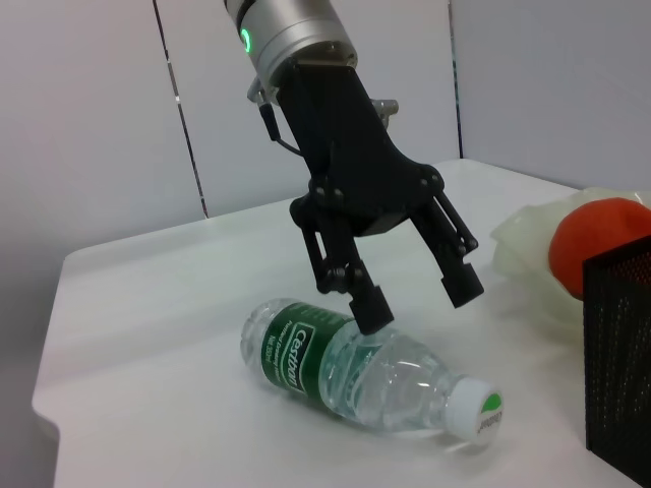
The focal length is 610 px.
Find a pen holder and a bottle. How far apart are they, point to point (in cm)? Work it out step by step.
Pen holder: at (611, 302), depth ~ 27.8 cm
Bottle: at (380, 380), depth ~ 34.2 cm
Gap across the image ~ 11.0 cm
Depth gap = 34.2 - 27.8 = 6.4 cm
Distance = sqrt(gap across the image**2 + depth gap**2) = sqrt(11.0**2 + 6.4**2) = 12.7 cm
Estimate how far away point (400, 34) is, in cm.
87.0
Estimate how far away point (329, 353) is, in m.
0.362
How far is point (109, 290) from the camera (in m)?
0.665
